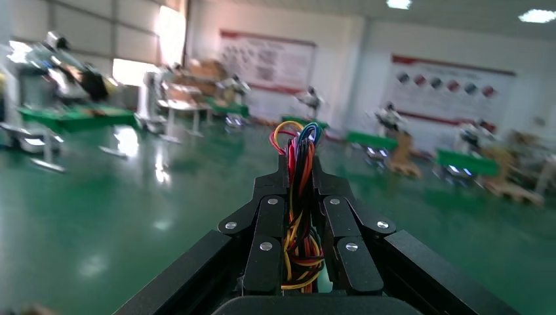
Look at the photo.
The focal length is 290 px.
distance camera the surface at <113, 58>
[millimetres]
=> Approximately 6821 millimetres
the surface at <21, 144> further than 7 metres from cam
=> Nope
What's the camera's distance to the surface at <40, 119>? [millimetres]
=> Approximately 3083 millimetres
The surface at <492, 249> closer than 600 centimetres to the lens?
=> Yep
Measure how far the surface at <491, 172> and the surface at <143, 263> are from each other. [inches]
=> Approximately 260 inches
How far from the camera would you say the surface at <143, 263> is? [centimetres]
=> Approximately 211 centimetres
